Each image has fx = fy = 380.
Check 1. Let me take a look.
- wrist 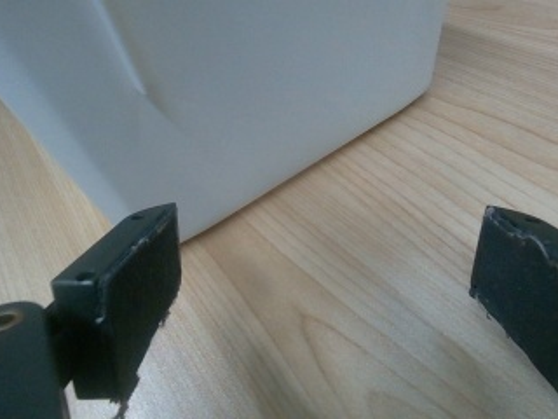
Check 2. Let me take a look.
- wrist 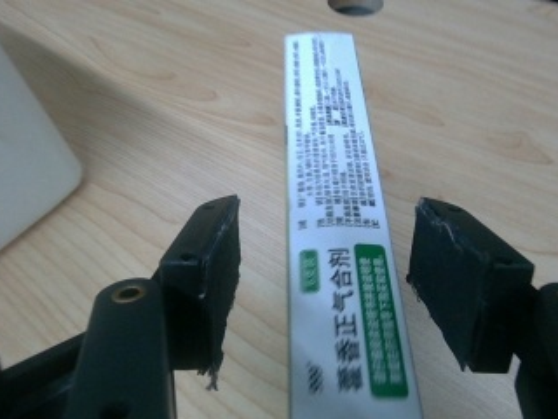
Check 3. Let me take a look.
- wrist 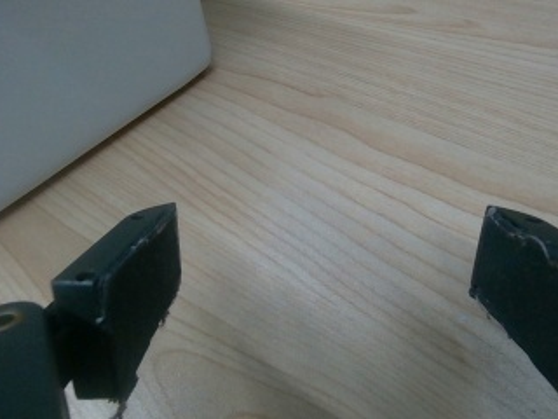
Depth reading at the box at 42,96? 14.5 cm.
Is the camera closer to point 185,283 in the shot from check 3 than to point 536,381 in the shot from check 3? no
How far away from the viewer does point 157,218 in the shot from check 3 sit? It's about 8.5 cm away.
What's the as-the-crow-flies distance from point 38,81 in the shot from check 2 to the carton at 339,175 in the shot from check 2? I get 27.1 cm.
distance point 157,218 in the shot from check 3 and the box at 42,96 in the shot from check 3 My estimate is 9.7 cm.
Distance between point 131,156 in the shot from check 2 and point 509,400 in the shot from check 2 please 23.9 cm or so.
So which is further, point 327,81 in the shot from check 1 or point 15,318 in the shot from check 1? Point 327,81 in the shot from check 1 is more distant.
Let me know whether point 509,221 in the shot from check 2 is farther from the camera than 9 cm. yes
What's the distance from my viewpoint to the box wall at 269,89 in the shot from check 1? Close to 12.2 cm.
